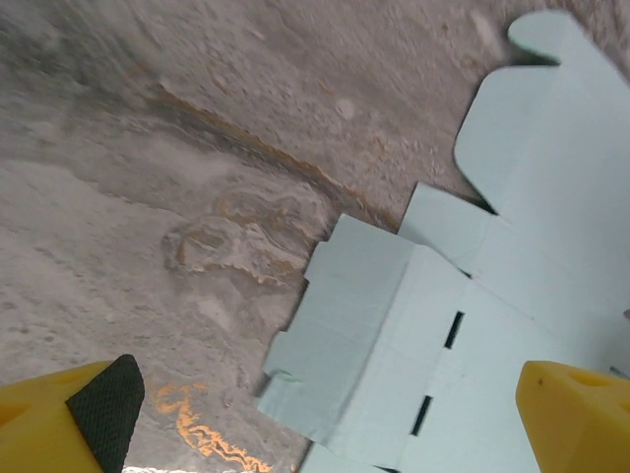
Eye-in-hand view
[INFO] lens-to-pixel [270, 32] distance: 0.18 m
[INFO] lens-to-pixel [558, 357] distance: 0.23 m
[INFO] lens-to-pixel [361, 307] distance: 0.17 m
